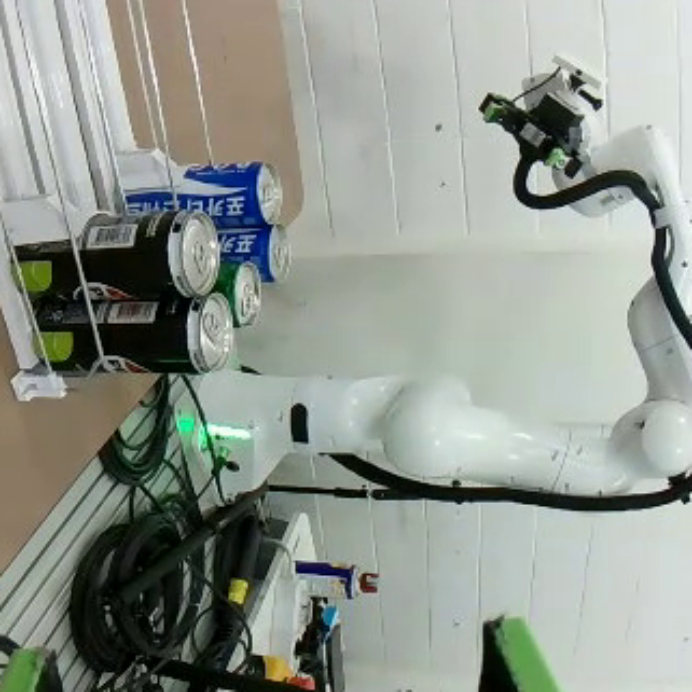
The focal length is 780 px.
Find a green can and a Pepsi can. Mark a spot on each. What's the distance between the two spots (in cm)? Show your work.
Green can: at (238, 281), depth ≈ 56.1 cm
Pepsi can: at (238, 195), depth ≈ 59.9 cm
Offset in the image plane ≈ 7.6 cm
Depth offset = 59.9 - 56.1 = 3.8 cm
Distance = sqrt(offset in the image plane^2 + depth offset^2) = sqrt(7.6^2 + 3.8^2) = 8.5 cm
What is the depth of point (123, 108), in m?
0.639
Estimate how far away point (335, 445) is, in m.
1.102
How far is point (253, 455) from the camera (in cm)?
114.1
